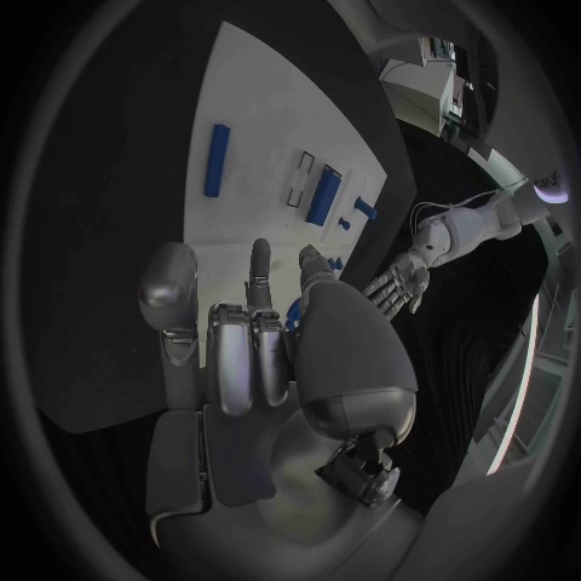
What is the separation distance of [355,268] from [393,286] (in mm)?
141

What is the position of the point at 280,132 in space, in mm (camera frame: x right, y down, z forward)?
(-7, -132, 140)

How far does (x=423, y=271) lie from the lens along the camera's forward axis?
12.88 inches

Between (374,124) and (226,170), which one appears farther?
(374,124)

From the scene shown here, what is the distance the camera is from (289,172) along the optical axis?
0.175 metres

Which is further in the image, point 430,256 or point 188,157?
point 430,256

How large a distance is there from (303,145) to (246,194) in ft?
0.274

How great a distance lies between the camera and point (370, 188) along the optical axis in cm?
29.5

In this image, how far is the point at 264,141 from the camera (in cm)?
13.7

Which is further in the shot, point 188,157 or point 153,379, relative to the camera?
point 153,379

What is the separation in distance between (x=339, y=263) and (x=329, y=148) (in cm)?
20.1

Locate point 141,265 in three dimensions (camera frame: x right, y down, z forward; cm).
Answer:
(-15.0, -2.0, 12.6)

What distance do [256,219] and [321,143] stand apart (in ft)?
0.385

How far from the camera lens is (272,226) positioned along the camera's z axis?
208mm

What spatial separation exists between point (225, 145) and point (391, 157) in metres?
0.378

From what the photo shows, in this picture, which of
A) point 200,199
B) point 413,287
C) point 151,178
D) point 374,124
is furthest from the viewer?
point 413,287

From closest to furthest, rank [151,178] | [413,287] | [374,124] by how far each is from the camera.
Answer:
[151,178]
[374,124]
[413,287]

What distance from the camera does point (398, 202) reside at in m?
0.448

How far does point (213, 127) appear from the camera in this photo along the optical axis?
0.104 metres

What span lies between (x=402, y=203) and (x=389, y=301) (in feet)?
1.140

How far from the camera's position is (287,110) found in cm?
13.0

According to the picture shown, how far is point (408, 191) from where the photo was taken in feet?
1.509

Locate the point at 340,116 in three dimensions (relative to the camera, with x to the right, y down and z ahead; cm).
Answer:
(7.3, -18.8, 16.6)
